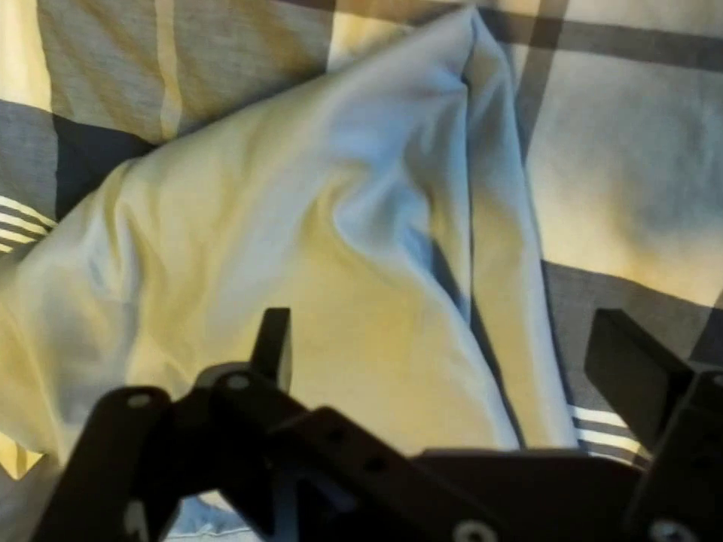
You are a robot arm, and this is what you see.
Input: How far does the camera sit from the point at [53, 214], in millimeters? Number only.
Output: 306
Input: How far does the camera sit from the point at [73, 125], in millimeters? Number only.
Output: 277
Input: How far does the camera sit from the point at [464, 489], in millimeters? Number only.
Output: 87
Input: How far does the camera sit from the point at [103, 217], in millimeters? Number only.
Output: 247
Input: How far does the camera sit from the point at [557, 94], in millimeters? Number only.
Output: 190
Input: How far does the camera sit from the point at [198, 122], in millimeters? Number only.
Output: 248
